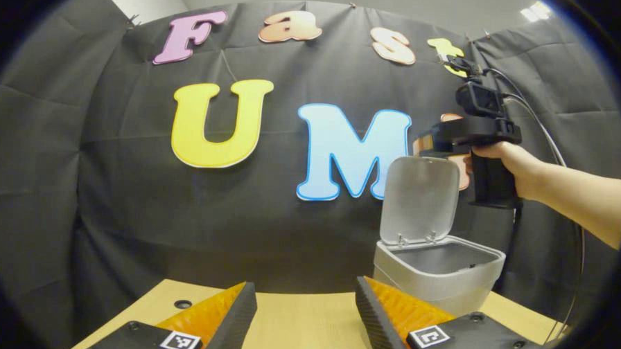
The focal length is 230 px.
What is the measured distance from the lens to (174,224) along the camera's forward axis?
67.6 cm

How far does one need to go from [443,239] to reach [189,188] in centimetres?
81.2

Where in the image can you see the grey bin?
(439, 273)

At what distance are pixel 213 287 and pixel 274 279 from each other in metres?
0.246

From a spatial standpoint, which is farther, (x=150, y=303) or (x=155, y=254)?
(x=155, y=254)

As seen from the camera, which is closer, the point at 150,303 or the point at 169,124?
the point at 150,303

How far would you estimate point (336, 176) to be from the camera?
735mm

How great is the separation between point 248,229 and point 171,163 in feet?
1.287

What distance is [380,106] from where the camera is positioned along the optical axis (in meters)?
0.787

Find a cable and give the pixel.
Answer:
(556, 152)

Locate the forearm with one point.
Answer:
[586,200]

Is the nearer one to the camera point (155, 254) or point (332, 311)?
point (332, 311)

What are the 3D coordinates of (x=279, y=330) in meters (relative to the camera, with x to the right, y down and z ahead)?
(-0.077, 0.476, 0.453)

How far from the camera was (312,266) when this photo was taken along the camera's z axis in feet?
2.327

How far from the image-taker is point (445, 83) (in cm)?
84.5

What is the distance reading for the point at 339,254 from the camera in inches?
28.33

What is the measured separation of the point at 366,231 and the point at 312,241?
193mm

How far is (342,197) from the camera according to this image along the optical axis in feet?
2.413

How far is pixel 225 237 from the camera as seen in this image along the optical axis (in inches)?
27.29

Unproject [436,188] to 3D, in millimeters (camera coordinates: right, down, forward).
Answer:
(313, 33, 487)
